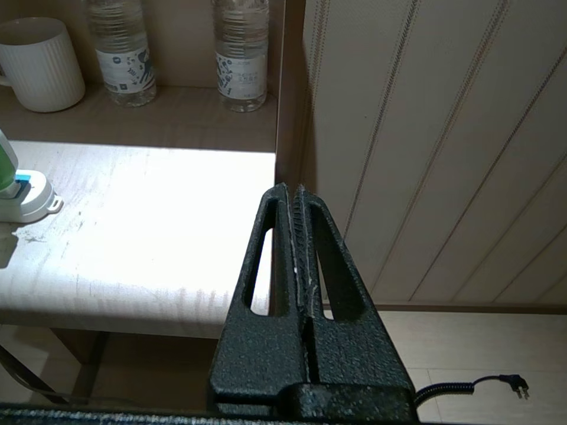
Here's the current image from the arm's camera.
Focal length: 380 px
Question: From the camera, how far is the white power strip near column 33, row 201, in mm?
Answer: 360 millimeters

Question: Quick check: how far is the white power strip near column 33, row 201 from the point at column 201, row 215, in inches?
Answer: 6.6 inches

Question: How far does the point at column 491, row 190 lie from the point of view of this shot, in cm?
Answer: 74.6 centimeters

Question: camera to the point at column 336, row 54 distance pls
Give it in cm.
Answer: 54.2 centimeters

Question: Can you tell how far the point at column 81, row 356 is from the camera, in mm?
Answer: 968 millimeters

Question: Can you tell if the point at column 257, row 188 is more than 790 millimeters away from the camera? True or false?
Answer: false

